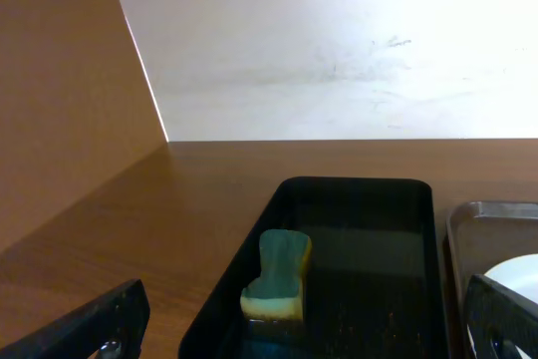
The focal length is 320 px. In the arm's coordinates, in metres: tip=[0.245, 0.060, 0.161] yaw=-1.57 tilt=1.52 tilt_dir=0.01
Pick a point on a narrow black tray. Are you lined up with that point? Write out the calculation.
Narrow black tray: at (375, 315)
Going straight down, the gripper lands: below the picture
Gap right in the picture ~ 0.039 m
Gap up in the picture ~ 0.125 m
Picture right, in the arm's axes = (cos(yaw), sin(yaw)) = (cos(-1.57), sin(-1.57)) = (0.001, -1.000)
Picture up, in the arm's axes = (-sin(yaw), cos(yaw)) = (1.000, 0.001)
Move = gap right * picture right + gap up * picture up = 0.039 * (0.001, -1.000) + 0.125 * (1.000, 0.001) = (0.125, -0.039) m
New position = tip + move = (0.245, 0.060) + (0.125, -0.039) = (0.370, 0.021) m
Length of the move = sqrt(0.125**2 + (-0.039)**2) = 0.131 m
Lined up (within 0.02 m)? 0.131 >= 0.02, so no
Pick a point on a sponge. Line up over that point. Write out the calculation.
Sponge: at (271, 300)
Going straight down, the gripper lands: below the picture
Gap right in the picture ~ -0.048 m
Gap up in the picture ~ 0.125 m
Picture right, in the arm's axes = (cos(yaw), sin(yaw)) = (cos(-1.57), sin(-1.57)) = (0.001, -1.000)
Picture up, in the arm's axes = (-sin(yaw), cos(yaw)) = (1.000, 0.001)
Move = gap right * picture right + gap up * picture up = -0.048 * (0.001, -1.000) + 0.125 * (1.000, 0.001) = (0.125, 0.048) m
New position = tip + move = (0.245, 0.060) + (0.125, 0.048) = (0.370, 0.108) m
Length of the move = sqrt(0.125**2 + 0.048**2) = 0.134 m
Lined up to begin with (within 0.02 m)? 0.134 >= 0.02, so no
